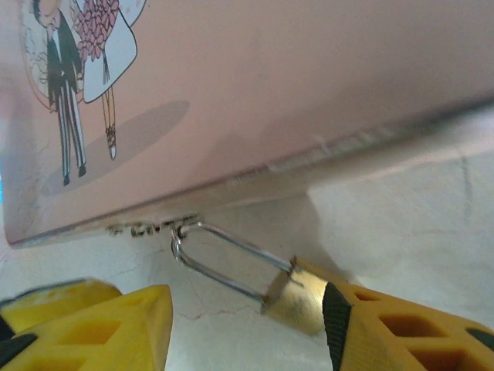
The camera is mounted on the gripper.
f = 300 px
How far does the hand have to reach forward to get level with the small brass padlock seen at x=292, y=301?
2.1 centimeters
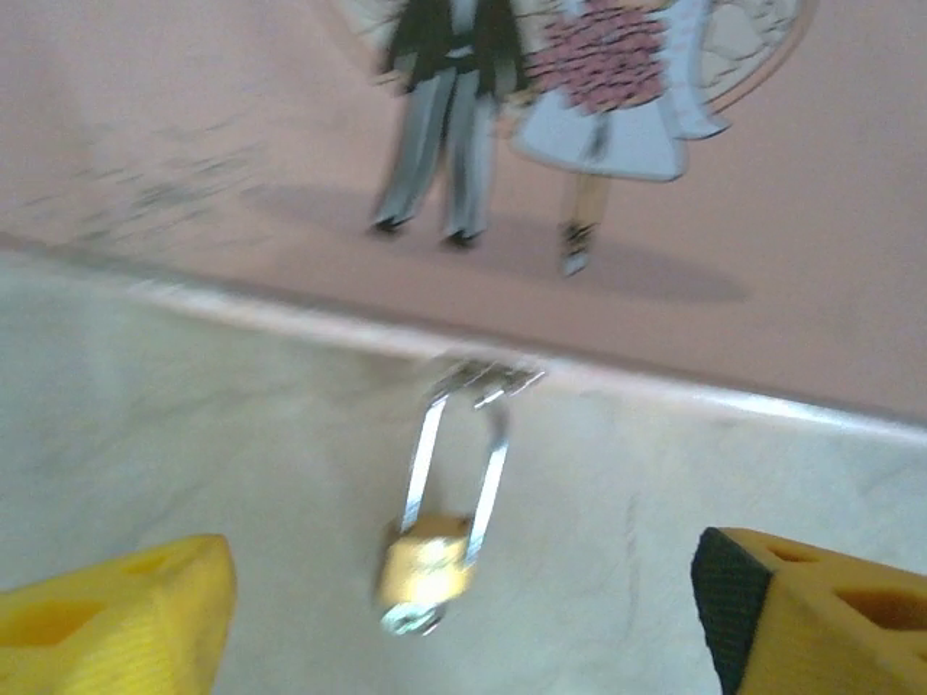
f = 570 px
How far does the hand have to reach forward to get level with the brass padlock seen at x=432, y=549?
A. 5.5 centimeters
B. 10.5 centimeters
A
